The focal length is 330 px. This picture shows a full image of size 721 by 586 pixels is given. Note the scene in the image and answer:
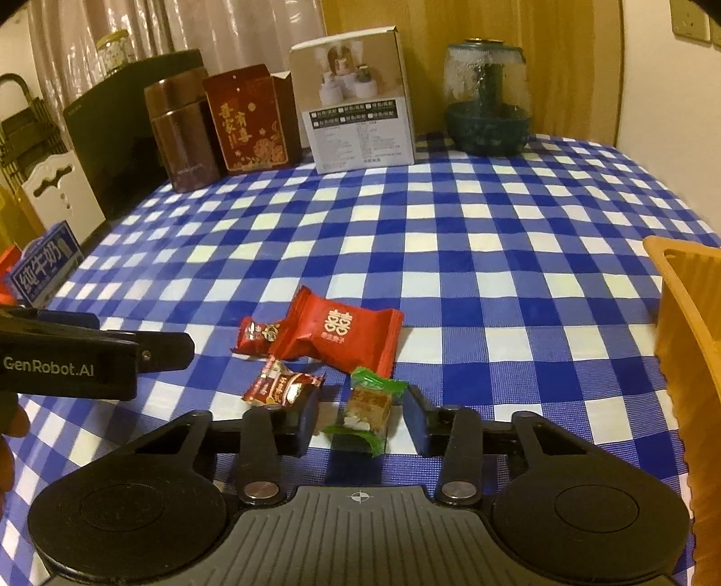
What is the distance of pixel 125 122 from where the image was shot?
1.863ft

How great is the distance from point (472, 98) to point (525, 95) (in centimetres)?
7.9

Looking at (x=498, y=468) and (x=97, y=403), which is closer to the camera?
(x=498, y=468)

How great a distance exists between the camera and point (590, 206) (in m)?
0.285

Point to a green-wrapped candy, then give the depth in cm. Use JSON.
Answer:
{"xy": [367, 408], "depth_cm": 15.8}

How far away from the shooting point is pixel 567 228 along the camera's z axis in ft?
0.858

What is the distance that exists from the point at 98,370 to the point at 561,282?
0.891ft

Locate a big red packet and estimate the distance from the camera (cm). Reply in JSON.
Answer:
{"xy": [343, 331], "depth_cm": 18.4}

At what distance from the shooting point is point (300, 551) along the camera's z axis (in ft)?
0.138

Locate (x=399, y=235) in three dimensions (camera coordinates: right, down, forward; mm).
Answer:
(37, -65, 286)

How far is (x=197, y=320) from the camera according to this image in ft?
0.804

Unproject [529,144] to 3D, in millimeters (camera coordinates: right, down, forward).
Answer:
(267, -259, 430)

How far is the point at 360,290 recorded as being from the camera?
242 millimetres

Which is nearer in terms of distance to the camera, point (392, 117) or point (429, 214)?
point (429, 214)

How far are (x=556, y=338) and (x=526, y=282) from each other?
0.176 ft

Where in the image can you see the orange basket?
(685, 325)

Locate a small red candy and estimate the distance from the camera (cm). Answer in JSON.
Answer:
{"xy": [257, 334], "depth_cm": 20.6}

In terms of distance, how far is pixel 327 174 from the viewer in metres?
0.429

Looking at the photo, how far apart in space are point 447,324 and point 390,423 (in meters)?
0.075

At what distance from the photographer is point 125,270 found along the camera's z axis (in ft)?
1.071

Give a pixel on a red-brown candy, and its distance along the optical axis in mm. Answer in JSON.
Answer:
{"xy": [282, 386], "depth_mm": 181}
